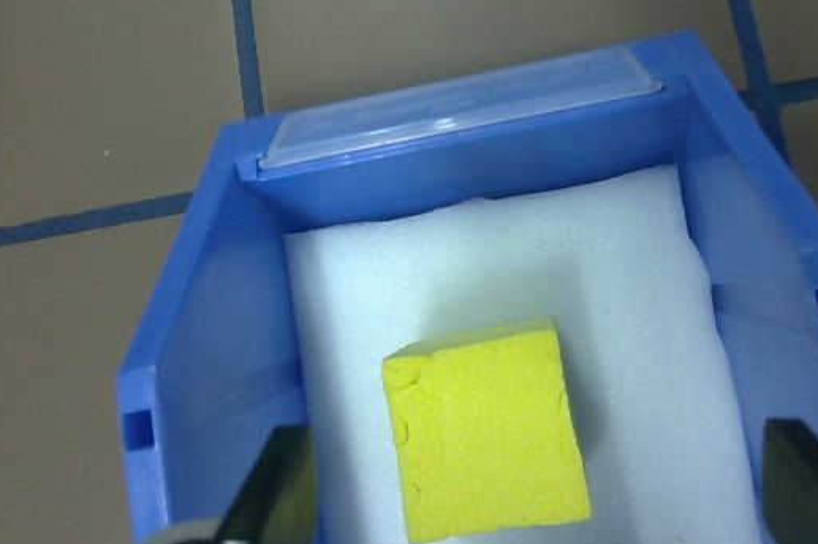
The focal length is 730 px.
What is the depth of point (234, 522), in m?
0.110
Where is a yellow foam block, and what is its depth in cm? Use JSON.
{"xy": [484, 434], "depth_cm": 23.8}
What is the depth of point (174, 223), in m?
0.355
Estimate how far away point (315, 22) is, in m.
0.362
